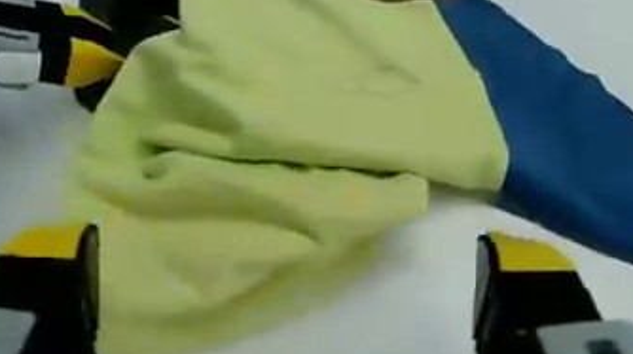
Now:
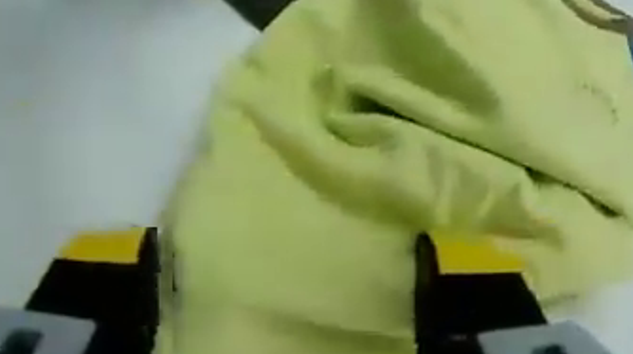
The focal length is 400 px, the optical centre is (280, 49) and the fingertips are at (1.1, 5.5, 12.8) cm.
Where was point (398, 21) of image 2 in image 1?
[170, 83]
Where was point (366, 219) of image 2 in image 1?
[177, 231]
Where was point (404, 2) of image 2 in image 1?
[169, 68]
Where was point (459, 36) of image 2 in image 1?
[216, 79]
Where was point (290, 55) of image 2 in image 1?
[112, 134]
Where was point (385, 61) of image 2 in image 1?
[171, 115]
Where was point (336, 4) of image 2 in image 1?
[133, 83]
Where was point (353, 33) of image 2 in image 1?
[149, 100]
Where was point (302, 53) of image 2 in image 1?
[119, 130]
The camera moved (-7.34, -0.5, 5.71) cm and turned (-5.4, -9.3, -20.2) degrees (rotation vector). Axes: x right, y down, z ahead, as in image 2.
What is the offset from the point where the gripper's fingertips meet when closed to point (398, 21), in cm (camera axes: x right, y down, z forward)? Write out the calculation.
Same point in image 1: (170, 83)
Lens distortion: small
Without the rotation = (170, 83) rotated by (5.4, 9.3, 20.2) degrees = (238, 18)
Shift in x = 238 - 398 = -160 px
Pixels from centre = 238 - 280 = -42 px
Depth = (focal length * move right - pixels from centre * move ahead) / shift = (400 * (-7.34) - (-42) * 5.71) / (-160) = (-2936 - (-239.82)) / (-160) = -2696.18 / (-160) = 16.9 cm
Right of the camera ≈ 5.2 cm
Down from the camera ≈ -1.2 cm
From the fingertips = (right, down, depth) - fingertips = (5.2, -1.2, 16.9) - (1.1, 5.5, 12.8) = (4.1, -6.7, 4.1) cm
Between the fingers? no
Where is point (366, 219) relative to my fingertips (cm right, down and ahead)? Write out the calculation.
Same point in image 1: (177, 231)
Lens distortion: too large to triangulate
Estimated depth ≈ 12.6 cm
Right of the camera ≈ 3.0 cm
Down from the camera ≈ 5.8 cm
From the fingertips = (right, down, depth) - fingertips = (3.0, 5.8, 12.6) - (1.1, 5.5, 12.8) = (1.9, 0.3, -0.2) cm
Between the fingers? yes
